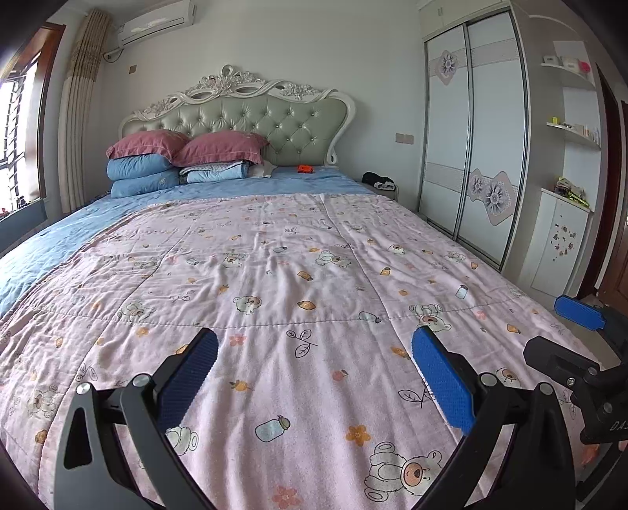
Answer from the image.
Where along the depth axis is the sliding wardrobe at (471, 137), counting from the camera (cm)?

134.6 centimetres

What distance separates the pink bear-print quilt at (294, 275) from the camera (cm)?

34.1 centimetres

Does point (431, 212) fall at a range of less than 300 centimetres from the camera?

yes

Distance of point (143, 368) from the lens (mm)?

173 millimetres

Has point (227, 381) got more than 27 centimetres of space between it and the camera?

no

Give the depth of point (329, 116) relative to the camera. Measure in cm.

169.0 centimetres

